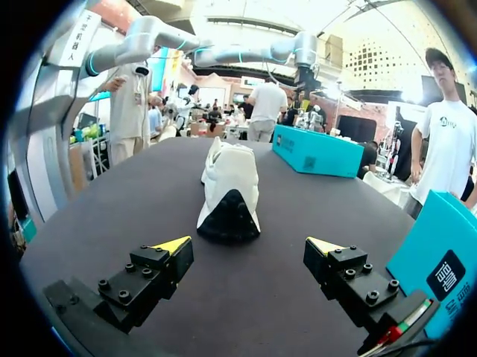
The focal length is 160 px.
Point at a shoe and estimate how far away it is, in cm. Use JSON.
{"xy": [227, 221], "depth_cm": 19.0}
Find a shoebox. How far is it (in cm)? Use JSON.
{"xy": [310, 152], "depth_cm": 49.2}
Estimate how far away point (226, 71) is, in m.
6.068
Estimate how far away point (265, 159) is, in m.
0.625
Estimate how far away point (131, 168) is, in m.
0.391
